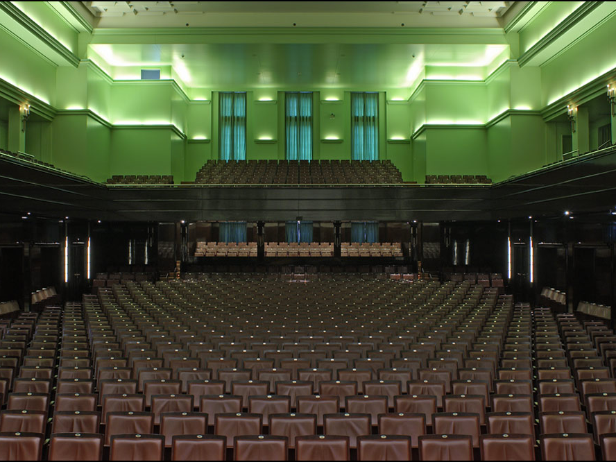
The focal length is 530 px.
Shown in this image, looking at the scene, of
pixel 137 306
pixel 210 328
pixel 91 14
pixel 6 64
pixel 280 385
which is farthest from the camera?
pixel 91 14

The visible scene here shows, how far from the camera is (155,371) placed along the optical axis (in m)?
6.58

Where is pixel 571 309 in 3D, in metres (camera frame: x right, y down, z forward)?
(7.40, 2.21, 14.86)

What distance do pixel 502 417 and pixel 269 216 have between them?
15.5 m

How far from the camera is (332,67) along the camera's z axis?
23.9 m

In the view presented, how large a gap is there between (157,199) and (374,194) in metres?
8.19

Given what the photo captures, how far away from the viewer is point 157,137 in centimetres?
2382

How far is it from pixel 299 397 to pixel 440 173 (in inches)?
786

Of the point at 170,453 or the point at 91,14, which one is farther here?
the point at 91,14

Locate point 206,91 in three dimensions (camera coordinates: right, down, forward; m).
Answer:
(-5.27, -7.24, 27.12)

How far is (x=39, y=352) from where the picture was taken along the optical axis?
785 cm

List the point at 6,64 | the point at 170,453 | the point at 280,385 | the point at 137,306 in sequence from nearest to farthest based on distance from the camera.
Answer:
the point at 170,453 < the point at 280,385 < the point at 137,306 < the point at 6,64

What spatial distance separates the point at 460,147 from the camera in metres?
23.9

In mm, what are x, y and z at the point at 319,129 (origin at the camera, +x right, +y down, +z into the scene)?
(590, -5267, 27233)

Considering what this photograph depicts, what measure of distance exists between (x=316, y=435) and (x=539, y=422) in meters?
2.36

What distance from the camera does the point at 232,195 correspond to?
19798mm

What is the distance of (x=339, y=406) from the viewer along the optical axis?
20.3 ft

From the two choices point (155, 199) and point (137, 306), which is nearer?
point (137, 306)

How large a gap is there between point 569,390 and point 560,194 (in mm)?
8783

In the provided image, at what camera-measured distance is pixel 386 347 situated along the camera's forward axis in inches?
336

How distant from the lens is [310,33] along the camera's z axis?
831 inches

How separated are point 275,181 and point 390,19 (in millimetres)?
7972

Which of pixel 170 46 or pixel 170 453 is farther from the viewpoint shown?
pixel 170 46
